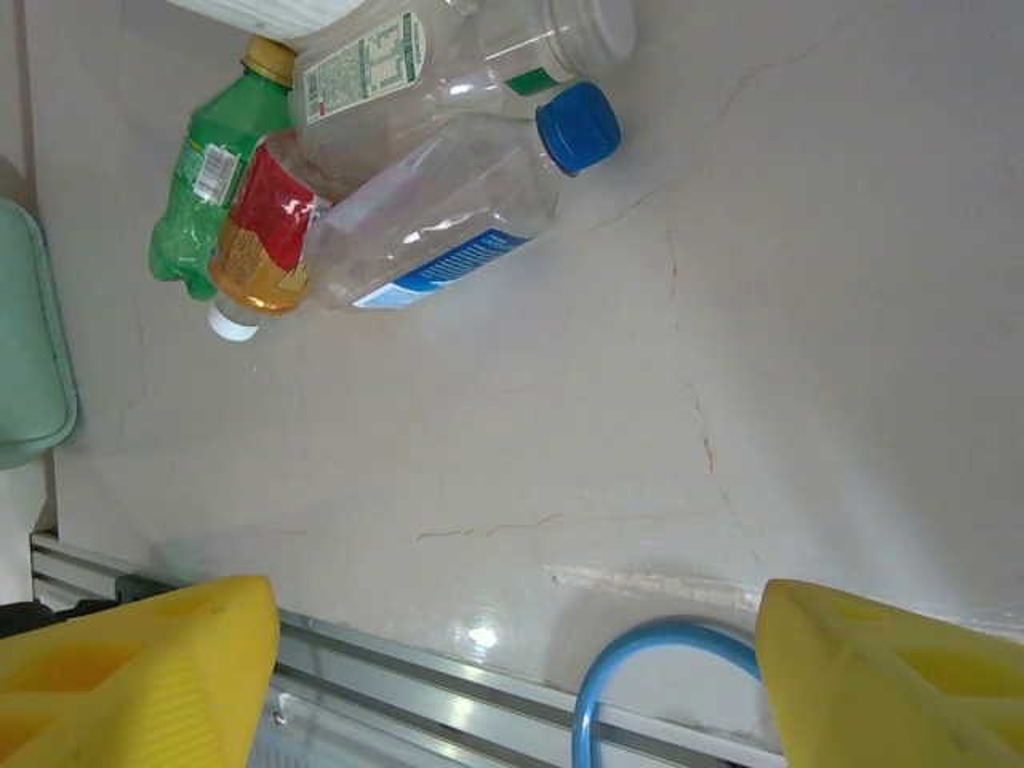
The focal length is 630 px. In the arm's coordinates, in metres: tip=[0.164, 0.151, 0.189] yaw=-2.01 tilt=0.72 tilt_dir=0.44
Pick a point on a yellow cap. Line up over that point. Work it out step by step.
Yellow cap: at (268, 56)
Going straight down, the gripper lands at: (776, 460)
Gap right in the image ≈ -0.256 m
Gap up in the image ≈ 0.206 m
Image right, in the arm's axes = (cos(yaw), sin(yaw)) = (cos(-2.01), sin(-2.01)) = (-0.425, -0.905)
Image up, in the arm's axes = (-sin(yaw), cos(yaw)) = (0.905, -0.425)
Move = gap right × image right + gap up × image up = -0.256 × (-0.425, -0.905) + 0.206 × (0.905, -0.425) = (0.295, 0.144) m
Goal = tip + move = (0.164, 0.151) + (0.295, 0.144) = (0.459, 0.295) m
Distance to move = √(0.295² + 0.144²) = 0.328 m
Lined up to begin with (within 0.02 m)? 0.328 ≥ 0.02, so no
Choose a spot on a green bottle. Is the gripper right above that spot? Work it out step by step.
Green bottle: at (240, 116)
Going straight down, the gripper lands at: (776, 460)
Gap right in the image ≈ -0.275 m
Gap up in the image ≈ 0.177 m
Image right, in the arm's axes = (cos(yaw), sin(yaw)) = (cos(-2.01), sin(-2.01)) = (-0.425, -0.905)
Image up, in the arm's axes = (-sin(yaw), cos(yaw)) = (0.905, -0.425)
Move = gap right × image right + gap up × image up = -0.275 × (-0.425, -0.905) + 0.177 × (0.905, -0.425) = (0.277, 0.174) m
Goal = tip + move = (0.164, 0.151) + (0.277, 0.174) = (0.441, 0.325) m
Distance to move = √(0.277² + 0.174²) = 0.327 m
Lined up (within 0.02 m)? 0.327 ≥ 0.02, so no
